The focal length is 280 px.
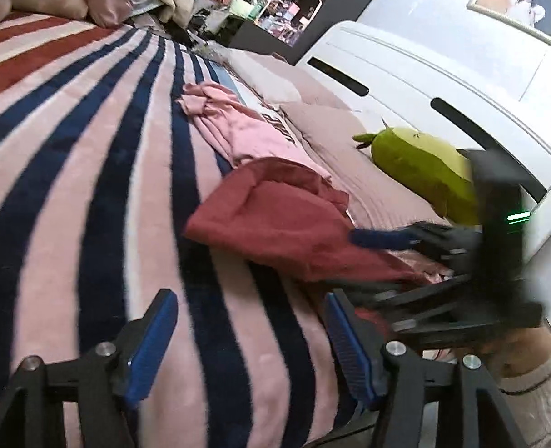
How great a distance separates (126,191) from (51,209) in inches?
2.97

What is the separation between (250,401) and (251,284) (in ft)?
0.325

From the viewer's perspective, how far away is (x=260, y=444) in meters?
0.148

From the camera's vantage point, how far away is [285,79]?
1.004 meters

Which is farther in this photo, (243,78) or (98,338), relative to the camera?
(243,78)

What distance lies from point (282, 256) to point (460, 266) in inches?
5.58

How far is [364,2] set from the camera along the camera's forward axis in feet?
4.197

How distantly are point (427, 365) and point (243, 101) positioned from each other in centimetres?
82.2

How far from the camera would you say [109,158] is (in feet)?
0.764

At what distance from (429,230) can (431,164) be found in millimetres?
421

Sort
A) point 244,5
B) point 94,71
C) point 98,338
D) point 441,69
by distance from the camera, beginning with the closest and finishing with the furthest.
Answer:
point 98,338 < point 94,71 < point 441,69 < point 244,5

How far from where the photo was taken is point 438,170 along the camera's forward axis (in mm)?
551

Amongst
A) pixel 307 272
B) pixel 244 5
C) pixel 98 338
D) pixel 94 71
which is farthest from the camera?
pixel 244 5

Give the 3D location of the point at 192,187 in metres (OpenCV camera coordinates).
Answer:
(-0.087, -0.038, 0.285)

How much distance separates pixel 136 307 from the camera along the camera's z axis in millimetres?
150

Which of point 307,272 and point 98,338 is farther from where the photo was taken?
point 307,272

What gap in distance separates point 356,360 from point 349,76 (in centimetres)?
135.0

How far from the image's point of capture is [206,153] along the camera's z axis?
366mm

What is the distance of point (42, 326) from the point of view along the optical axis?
0.100 metres

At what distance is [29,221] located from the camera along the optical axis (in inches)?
5.19

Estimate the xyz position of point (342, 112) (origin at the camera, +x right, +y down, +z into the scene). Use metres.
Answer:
(0.234, -0.378, 0.877)

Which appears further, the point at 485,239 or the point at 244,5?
the point at 244,5

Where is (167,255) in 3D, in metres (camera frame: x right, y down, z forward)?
(-0.081, 0.024, 0.198)
